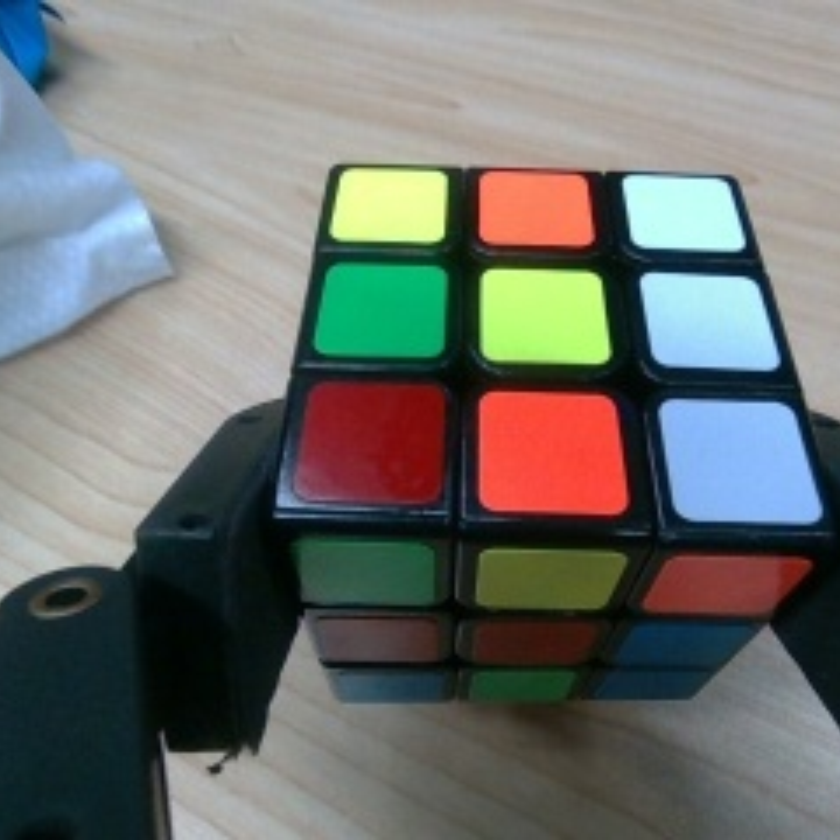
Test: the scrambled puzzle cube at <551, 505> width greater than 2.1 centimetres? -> Yes.
